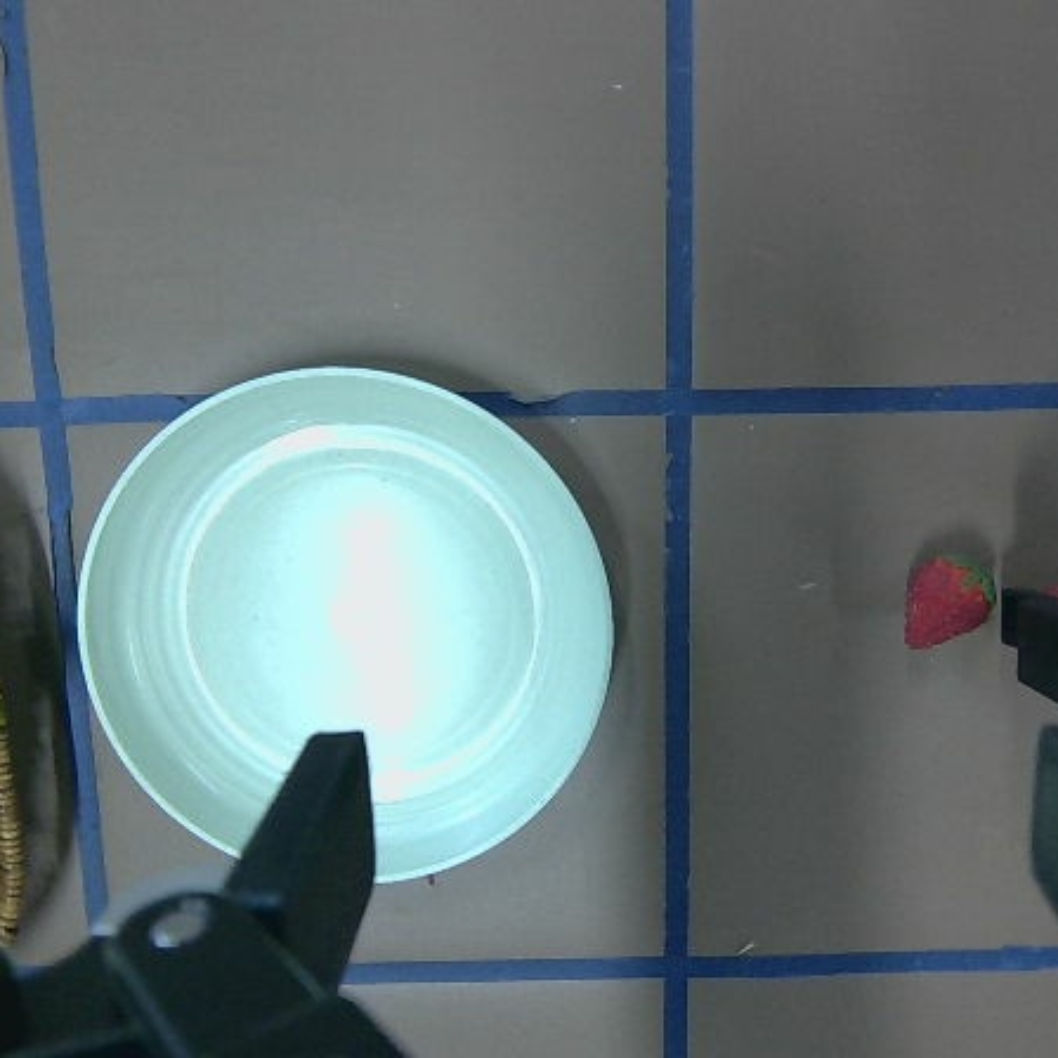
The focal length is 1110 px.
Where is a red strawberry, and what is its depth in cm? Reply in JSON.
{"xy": [950, 596], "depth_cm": 42.1}
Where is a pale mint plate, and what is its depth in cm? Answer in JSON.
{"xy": [336, 551], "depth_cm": 42.5}
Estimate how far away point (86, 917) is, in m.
0.456
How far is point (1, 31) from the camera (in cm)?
39.4
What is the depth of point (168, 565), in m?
0.418
